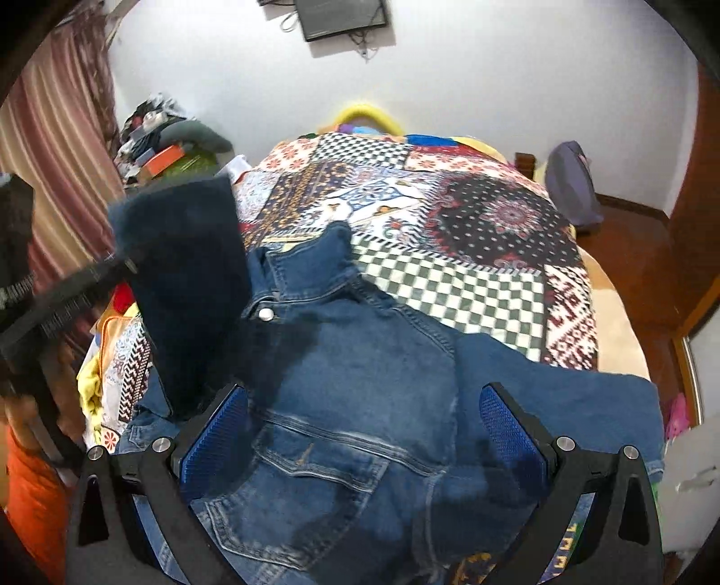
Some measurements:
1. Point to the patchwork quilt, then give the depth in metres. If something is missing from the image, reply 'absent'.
[450, 288], 0.32 m
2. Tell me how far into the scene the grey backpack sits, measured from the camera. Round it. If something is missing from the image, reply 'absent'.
0.95 m
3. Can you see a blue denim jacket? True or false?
true
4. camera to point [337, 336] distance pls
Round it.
0.30 m
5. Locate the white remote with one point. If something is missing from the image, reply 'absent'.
absent
